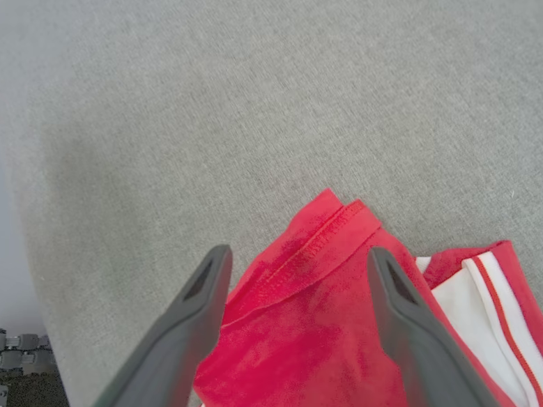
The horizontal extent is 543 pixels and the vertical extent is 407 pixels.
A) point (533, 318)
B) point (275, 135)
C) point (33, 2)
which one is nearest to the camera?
point (533, 318)

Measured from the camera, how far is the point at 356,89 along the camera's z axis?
23.9 cm

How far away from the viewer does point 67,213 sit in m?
0.255

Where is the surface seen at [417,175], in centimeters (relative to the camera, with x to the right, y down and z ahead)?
(9.3, -1.7, 21.4)

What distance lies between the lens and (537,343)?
0.169m

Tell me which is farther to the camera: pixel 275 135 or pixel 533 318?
pixel 275 135

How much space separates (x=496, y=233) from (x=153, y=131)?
239 mm

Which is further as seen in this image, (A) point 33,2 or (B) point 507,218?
(A) point 33,2

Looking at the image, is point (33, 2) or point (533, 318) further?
point (33, 2)

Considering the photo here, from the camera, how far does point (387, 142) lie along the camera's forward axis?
0.223 meters

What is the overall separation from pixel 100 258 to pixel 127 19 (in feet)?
0.652

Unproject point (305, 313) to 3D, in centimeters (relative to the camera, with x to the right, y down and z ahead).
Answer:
(1.6, 5.3, 16.4)

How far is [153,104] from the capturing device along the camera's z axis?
25.9 cm

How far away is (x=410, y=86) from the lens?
0.236m

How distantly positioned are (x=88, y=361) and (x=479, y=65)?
337 millimetres

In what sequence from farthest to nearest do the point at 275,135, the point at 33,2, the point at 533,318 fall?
the point at 33,2
the point at 275,135
the point at 533,318

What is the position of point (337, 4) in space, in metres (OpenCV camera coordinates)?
(0.053, -0.160, 0.268)

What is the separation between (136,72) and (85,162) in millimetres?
79

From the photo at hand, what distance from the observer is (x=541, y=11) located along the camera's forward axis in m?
0.261

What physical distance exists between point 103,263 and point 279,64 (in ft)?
0.615

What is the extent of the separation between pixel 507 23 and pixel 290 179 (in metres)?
0.220

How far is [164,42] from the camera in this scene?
0.898ft

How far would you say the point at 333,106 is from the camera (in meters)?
0.236
